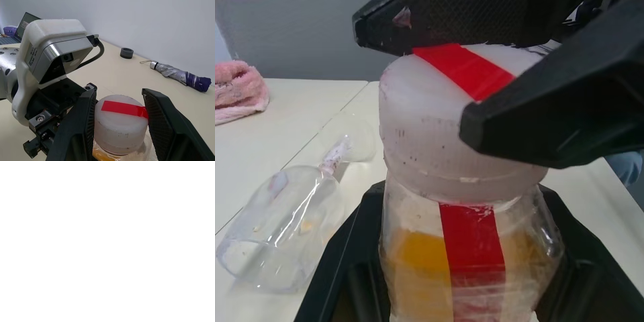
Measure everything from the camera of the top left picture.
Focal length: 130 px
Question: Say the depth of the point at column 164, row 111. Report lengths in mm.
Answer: 70 mm or so.

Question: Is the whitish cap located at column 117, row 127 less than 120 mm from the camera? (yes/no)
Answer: Yes.

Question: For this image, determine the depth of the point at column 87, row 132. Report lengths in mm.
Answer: It's 61 mm away.

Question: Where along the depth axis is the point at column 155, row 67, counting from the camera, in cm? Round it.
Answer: Maybe 57 cm.

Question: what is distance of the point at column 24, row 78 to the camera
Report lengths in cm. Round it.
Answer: Maybe 12 cm.

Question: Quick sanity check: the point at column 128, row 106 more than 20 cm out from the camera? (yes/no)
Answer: No.

